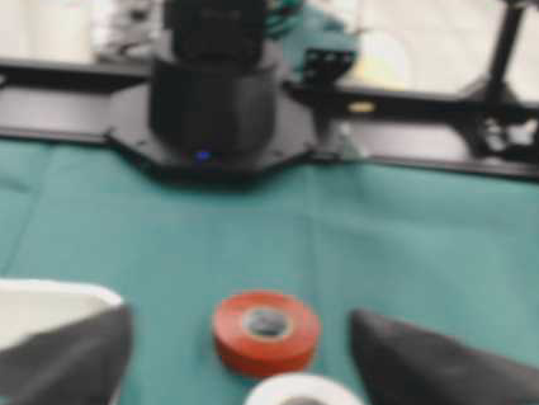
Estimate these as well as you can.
**Question:** I need the width of the red-orange roll. I need it in m. Digits only.
**Answer:** 0.073

**Question:** Tell me the distance from the viewpoint to the red-orange roll. I need it in m. Digits only.
**Answer:** 0.559

